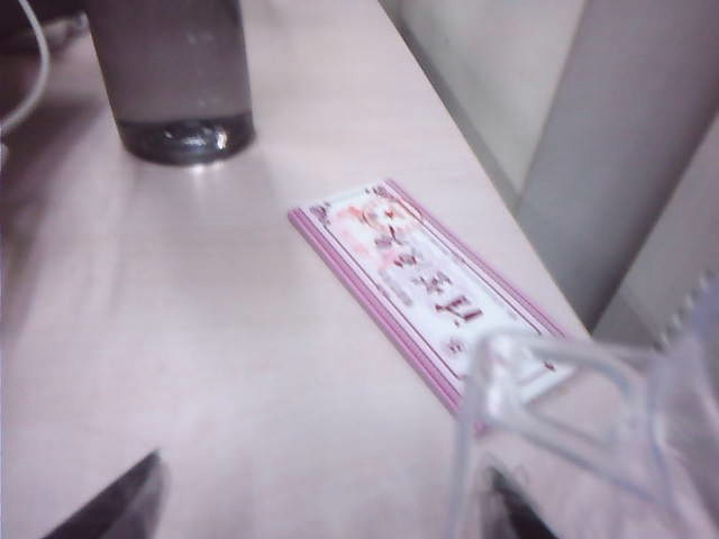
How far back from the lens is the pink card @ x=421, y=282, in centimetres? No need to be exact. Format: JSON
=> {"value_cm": 21}
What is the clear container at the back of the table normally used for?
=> It is normally used for holding a drink or other liquid.
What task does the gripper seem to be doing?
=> Reaching toward a flat, pink-edged item
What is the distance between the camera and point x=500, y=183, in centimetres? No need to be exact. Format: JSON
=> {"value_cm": 34}
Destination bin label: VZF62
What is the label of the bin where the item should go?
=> VZF62
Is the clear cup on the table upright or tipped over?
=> Upright
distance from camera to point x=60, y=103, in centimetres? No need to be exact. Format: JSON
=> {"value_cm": 30}
